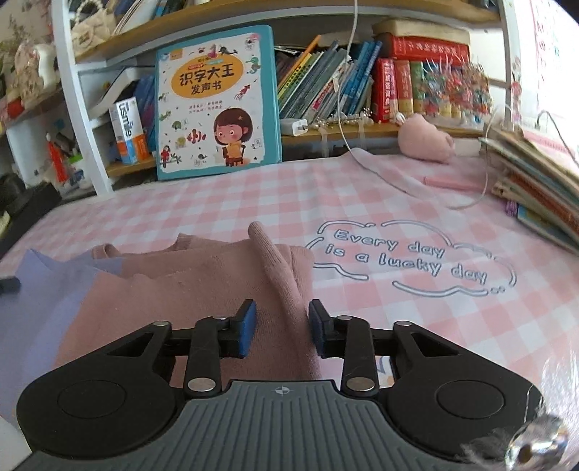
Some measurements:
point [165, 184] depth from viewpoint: 0.48 metres.
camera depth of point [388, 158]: 0.43 metres.
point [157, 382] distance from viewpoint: 0.06 metres.
